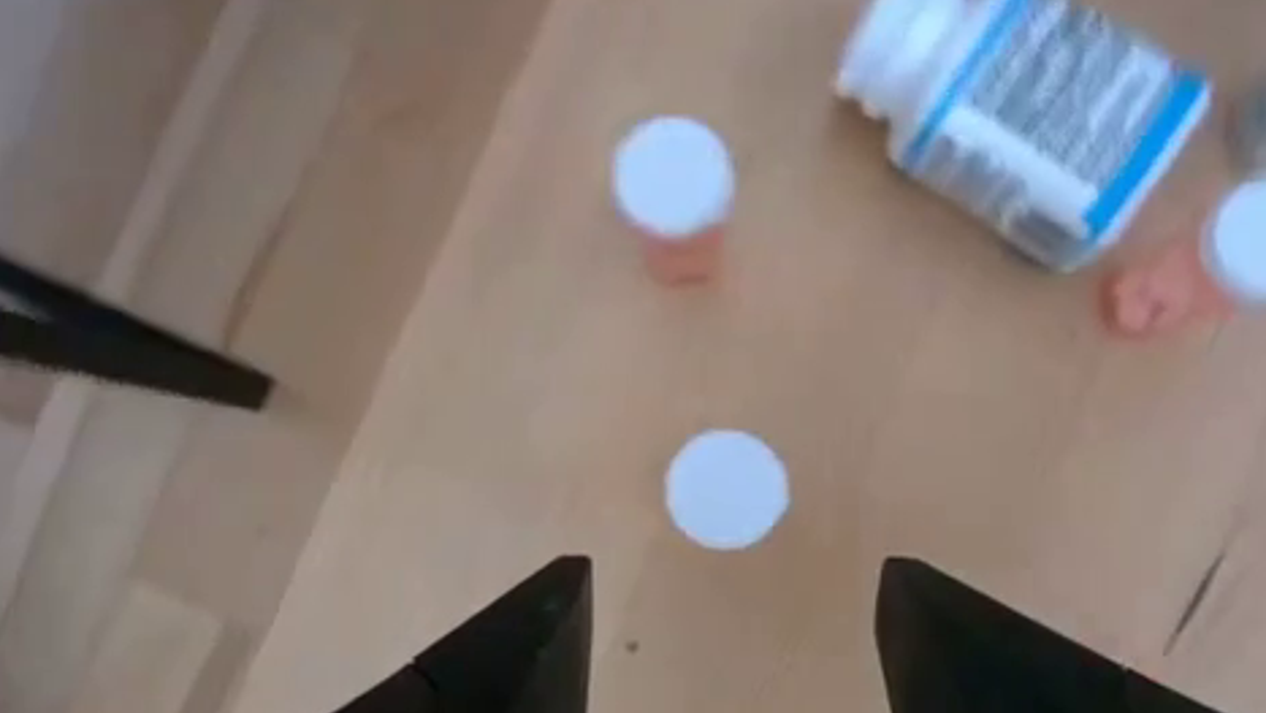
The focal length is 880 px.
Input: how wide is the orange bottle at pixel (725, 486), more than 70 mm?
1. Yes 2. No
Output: 2. No
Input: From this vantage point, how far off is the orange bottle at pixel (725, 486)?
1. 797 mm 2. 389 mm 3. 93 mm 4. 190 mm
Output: 4. 190 mm
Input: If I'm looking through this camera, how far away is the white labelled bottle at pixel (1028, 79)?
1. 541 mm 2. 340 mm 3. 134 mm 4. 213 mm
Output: 4. 213 mm
